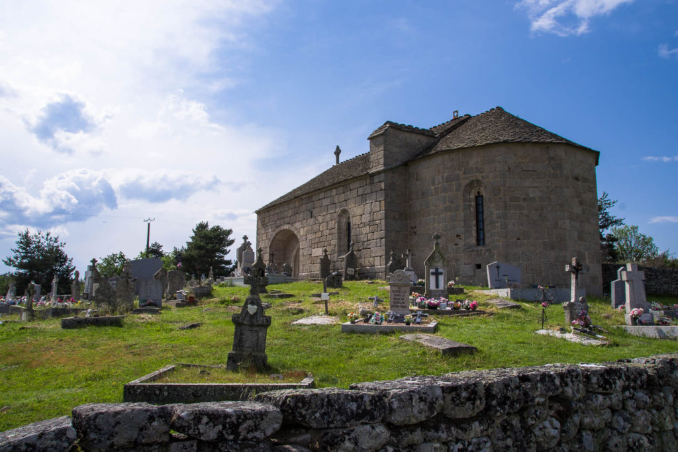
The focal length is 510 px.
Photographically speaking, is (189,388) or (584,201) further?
(584,201)

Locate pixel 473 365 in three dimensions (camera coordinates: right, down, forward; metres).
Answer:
(2.22, 2.31, 8.49)

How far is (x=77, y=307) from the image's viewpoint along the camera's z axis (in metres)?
19.7

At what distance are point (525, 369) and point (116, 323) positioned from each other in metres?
12.1

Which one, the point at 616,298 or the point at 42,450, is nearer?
the point at 42,450

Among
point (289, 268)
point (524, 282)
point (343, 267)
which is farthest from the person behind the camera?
point (289, 268)

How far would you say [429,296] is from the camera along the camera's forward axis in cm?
1625

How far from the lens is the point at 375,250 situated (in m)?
24.5

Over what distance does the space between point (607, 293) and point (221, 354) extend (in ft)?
67.0

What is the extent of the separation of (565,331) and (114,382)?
31.0 feet

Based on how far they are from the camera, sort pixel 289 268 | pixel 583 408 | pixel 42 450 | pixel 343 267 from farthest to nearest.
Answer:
1. pixel 289 268
2. pixel 343 267
3. pixel 583 408
4. pixel 42 450

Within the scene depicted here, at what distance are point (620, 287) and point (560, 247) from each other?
5184mm

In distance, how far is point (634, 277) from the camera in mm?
14062

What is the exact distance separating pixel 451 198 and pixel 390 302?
1028 centimetres

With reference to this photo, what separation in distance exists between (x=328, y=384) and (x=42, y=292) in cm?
4612

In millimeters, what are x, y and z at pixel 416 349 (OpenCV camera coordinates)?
(1442, 2295, 9500)

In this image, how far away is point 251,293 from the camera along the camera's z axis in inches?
385

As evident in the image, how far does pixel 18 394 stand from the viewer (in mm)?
7535

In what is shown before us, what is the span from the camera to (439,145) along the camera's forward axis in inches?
937

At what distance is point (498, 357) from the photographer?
9.05 meters

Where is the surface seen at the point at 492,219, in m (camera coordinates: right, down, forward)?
(6.34, -0.27, 21.11)

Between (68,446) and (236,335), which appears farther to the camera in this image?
(236,335)

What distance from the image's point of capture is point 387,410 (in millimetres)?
3436
